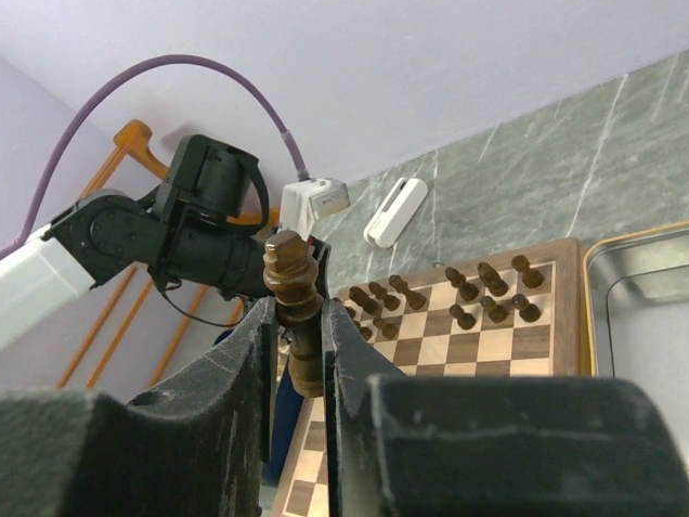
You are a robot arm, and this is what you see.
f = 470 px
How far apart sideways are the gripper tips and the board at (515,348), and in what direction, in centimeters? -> right: 16.5 cm
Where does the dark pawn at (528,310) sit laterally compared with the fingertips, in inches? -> right: 6.9 in
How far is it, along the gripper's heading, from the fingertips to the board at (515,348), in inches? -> 4.3 in
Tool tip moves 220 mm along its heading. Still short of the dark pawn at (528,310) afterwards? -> no
